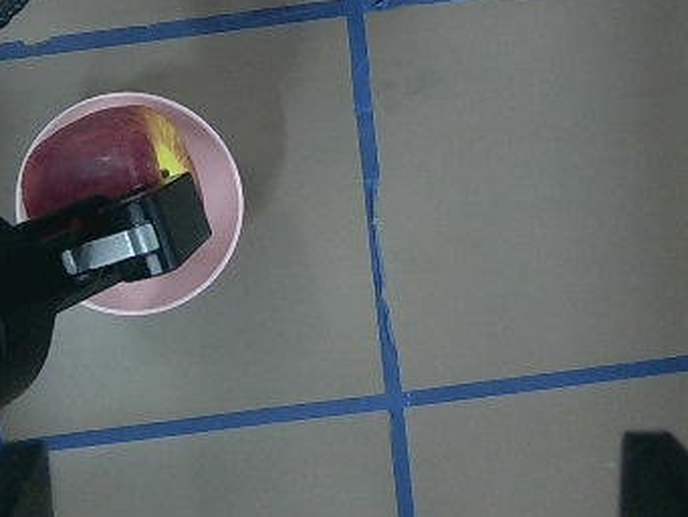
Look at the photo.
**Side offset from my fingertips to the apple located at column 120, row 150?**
left by 8.5 centimeters

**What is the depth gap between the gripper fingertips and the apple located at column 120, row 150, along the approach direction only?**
31.3 centimeters

